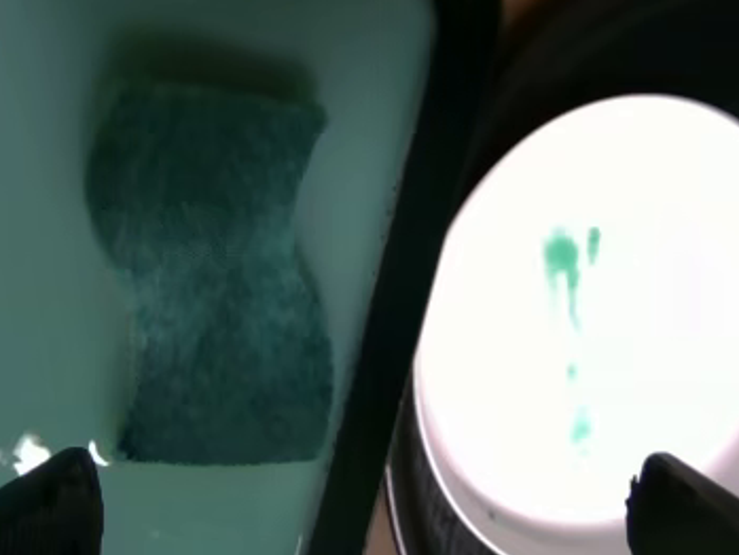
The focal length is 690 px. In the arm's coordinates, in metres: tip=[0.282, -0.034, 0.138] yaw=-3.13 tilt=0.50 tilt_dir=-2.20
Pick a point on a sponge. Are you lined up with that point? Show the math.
Sponge: at (210, 276)
Going straight down, the gripper lands at: (241, 334)
Offset right in the picture ≈ -0.009 m
Offset up in the picture ≈ 0.017 m
Picture right, in the arm's axes = (cos(yaw), sin(yaw)) = (cos(-3.13), sin(-3.13)) = (-1.000, -0.012)
Picture up, in the arm's axes = (-sin(yaw), cos(yaw)) = (0.012, -1.000)
Move = offset right · picture right + offset up · picture up = -0.009 · (-1.000, -0.012) + 0.017 · (0.012, -1.000) = (0.009, -0.017) m
New position = tip + move = (0.282, -0.034) + (0.009, -0.017) = (0.291, -0.051) m
Length of the move = √(0.009² + (-0.017)²) = 0.019 m
Lined up (within 0.02 m)? 0.019 < 0.02, so yes
